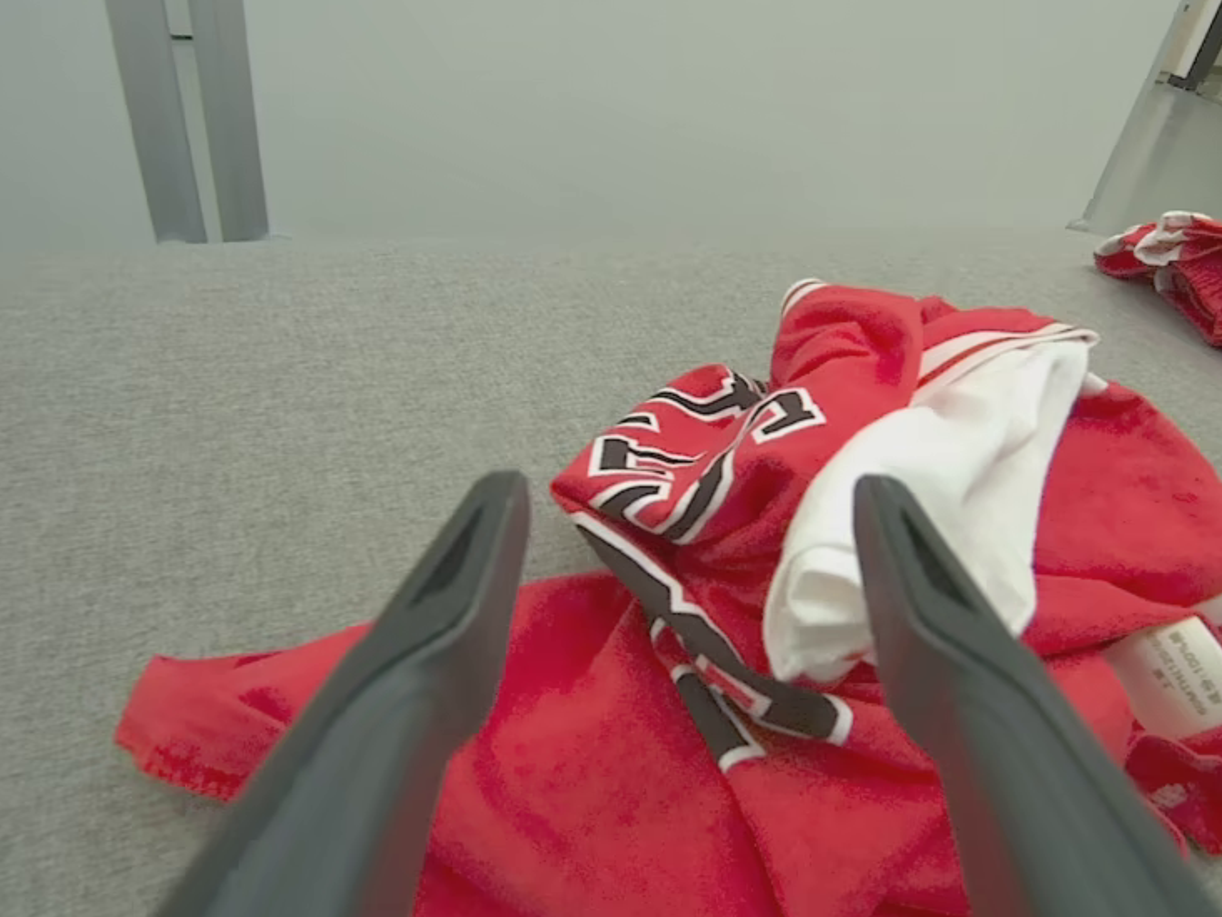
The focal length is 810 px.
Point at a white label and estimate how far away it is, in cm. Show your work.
Pixel: (1174, 668)
Edge pixels: (1153, 628), (1204, 730)
Size in pixels = sqrt((1204 - 1153)**2 + (730 - 628)**2) = 114 px
Real size ~ 2.5 cm
Depth = focal length * real size / size in pixels = 810 * 2.5 / 114 = 17.8 cm
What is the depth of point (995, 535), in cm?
19.1
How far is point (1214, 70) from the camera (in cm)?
399.9
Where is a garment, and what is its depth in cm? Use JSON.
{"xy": [691, 916], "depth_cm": 15.1}
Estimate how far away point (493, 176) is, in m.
0.695
